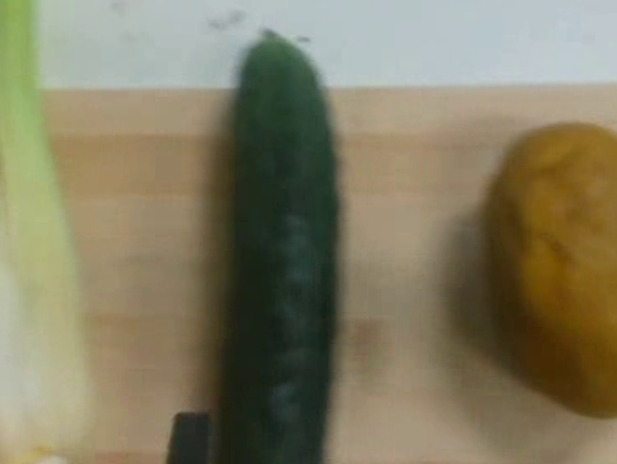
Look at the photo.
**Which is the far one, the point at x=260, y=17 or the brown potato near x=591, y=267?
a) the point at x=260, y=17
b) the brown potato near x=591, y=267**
a)

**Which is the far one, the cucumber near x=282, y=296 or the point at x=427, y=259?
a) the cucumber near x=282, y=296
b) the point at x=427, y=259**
b)

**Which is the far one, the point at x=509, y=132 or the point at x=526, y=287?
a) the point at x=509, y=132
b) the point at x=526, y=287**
a)

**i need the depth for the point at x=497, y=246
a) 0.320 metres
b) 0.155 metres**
a)

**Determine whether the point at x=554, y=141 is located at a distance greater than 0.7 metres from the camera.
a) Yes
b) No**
b)

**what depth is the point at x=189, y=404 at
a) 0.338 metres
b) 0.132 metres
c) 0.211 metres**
a)

